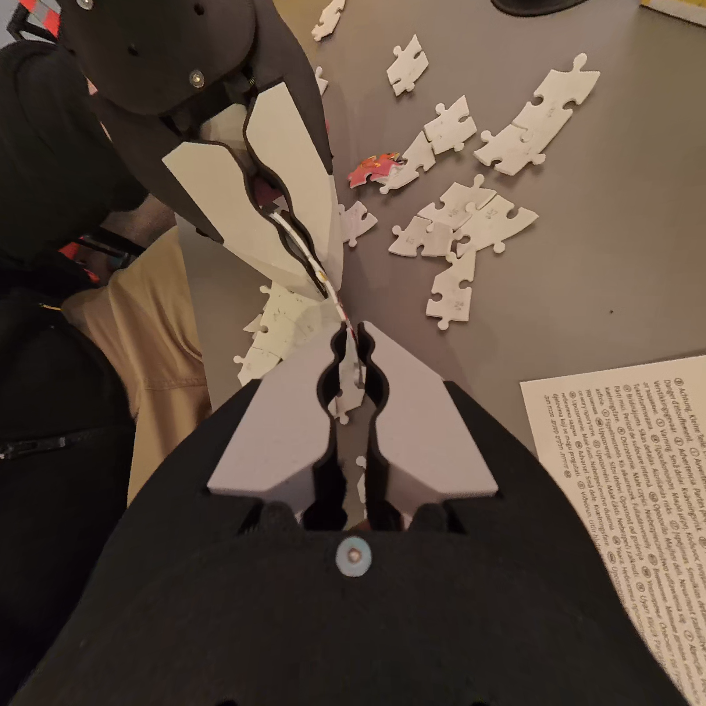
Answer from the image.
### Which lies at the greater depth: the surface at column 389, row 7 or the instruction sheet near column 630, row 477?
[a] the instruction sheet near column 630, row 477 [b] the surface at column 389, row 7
[b] the surface at column 389, row 7

